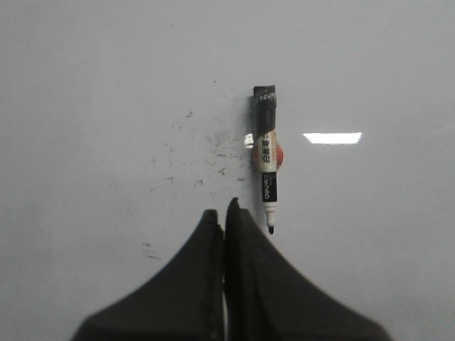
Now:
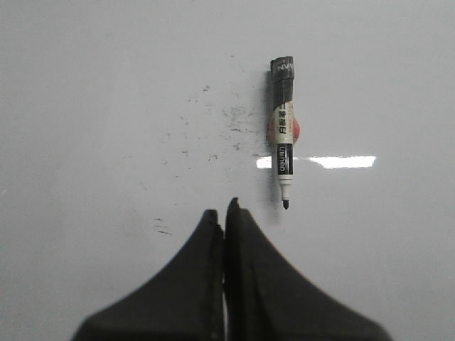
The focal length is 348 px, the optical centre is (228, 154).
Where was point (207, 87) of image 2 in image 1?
[191, 113]
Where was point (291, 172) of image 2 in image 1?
[275, 200]
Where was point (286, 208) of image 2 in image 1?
[271, 233]
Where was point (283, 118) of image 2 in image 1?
[266, 147]
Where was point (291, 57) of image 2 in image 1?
[273, 87]
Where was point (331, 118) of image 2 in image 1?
[313, 142]
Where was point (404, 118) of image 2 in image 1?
[383, 141]
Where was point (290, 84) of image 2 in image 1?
[273, 114]
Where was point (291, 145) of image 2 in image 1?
[274, 173]
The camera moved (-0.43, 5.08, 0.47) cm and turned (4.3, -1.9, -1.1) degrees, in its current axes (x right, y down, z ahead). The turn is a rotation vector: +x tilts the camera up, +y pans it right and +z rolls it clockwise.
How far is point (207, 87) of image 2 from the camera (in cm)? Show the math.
In image 1: (191, 113)
Lens distortion: small
Without the rotation = (191, 113) rotated by (-4.3, 1.9, 1.1) degrees = (203, 139)
Shift in y = 139 - 87 = 52 px
Pixels from centre = 139 - 154 = -15 px
Depth = (focal length * move down - pixels from centre * move ahead) / shift = (348 * 5.08 - (-15) * 0.47) / 52 = (1767.84 - (-7.05)) / 52 = 1774.89 / 52 = 34.1 cm
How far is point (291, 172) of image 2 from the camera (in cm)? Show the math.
In image 1: (275, 200)
Lens distortion: small
Without the rotation = (275, 200) rotated by (-4.3, 1.9, 1.1) degrees = (286, 228)
Shift in y = 228 - 172 = 56 px
Pixels from centre = 228 - 154 = 74 px
Depth = (focal length * move down - pixels from centre * move ahead) / shift = (348 * 5.08 - 74 * 0.47) / 56 = (1767.84 - 34.78) / 56 = 1733.06 / 56 = 30.9 cm
